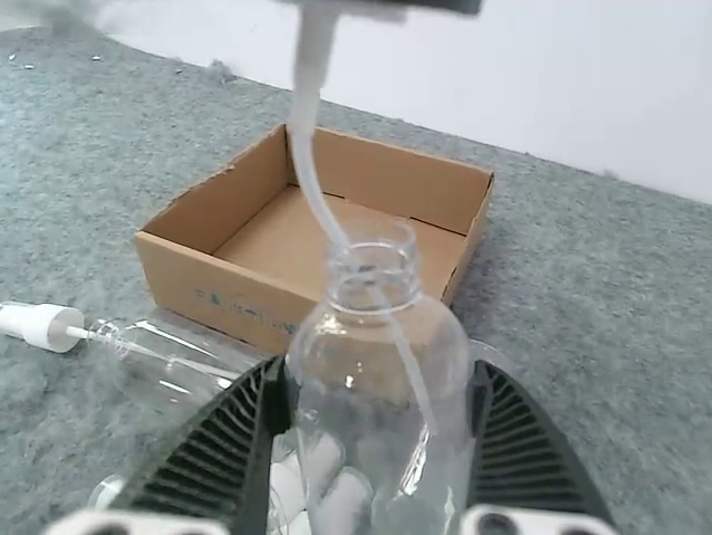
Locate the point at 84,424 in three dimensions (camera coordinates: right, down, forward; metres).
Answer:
(-0.126, 0.073, 0.236)

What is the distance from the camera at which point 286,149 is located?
1.218 feet

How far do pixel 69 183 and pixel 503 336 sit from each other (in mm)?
336

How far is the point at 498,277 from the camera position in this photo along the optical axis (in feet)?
1.001

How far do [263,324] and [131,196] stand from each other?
195mm

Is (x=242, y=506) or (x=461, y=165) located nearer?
(x=242, y=506)

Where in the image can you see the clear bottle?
(374, 345)

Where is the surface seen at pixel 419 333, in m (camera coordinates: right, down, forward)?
(0.015, 0.015, 0.117)

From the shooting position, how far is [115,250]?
12.93 inches

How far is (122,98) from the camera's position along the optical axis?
49.6 centimetres

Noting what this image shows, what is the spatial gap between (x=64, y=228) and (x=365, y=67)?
0.980 feet

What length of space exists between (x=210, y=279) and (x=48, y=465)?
106 millimetres

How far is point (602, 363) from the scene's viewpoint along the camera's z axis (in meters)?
0.258

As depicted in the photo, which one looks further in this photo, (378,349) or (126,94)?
(126,94)

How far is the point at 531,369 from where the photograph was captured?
0.837 feet

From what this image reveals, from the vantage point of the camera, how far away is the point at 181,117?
0.470 meters

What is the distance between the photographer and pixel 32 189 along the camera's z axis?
0.382 meters

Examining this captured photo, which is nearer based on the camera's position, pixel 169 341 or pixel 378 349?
pixel 378 349
